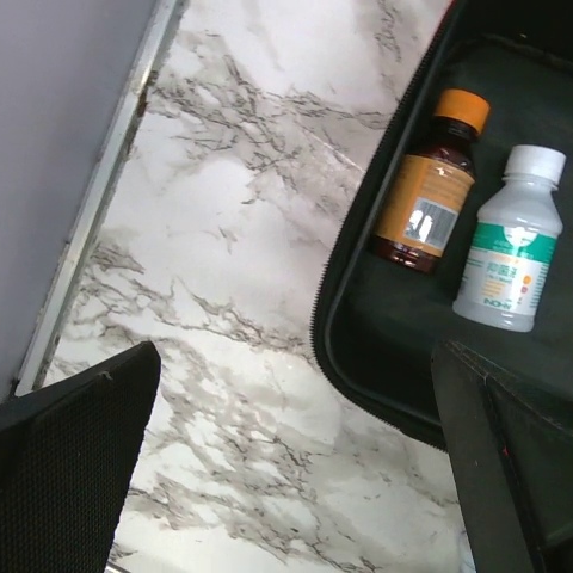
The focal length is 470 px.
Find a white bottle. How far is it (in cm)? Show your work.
Pixel: (519, 227)
Edge pixels: (492, 324), (539, 147)
Apparent size = sqrt((539 - 492)^2 + (324 - 147)^2) = 183 px
Real size: about 10.0 cm
Depth = focal length * real size / apparent size = 470 * 10.0 / 183 = 25.7 cm
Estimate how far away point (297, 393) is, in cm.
33.0
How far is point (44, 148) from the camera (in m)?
0.300
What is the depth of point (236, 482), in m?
0.345
